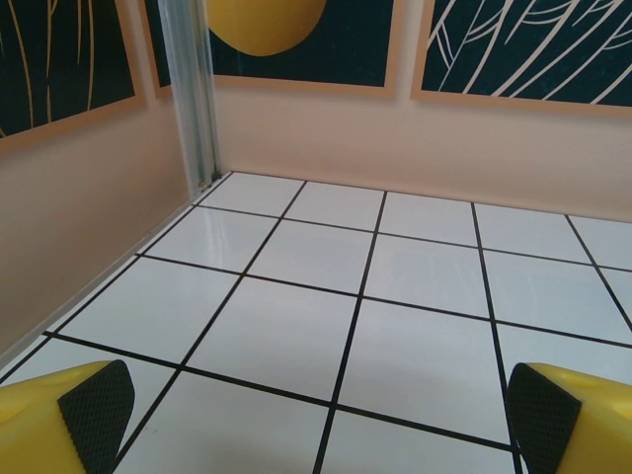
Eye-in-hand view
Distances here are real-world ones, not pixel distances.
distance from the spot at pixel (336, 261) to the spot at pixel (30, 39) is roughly 29.7 cm
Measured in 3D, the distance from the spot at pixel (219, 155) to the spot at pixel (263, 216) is 17.4 cm.
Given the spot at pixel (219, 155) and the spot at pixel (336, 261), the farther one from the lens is the spot at pixel (219, 155).
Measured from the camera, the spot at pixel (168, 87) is 46.1 cm away.
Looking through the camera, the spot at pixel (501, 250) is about 36.8 cm away.
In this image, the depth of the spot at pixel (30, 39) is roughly 29.6 cm.
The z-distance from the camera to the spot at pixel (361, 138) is 48.0 cm.
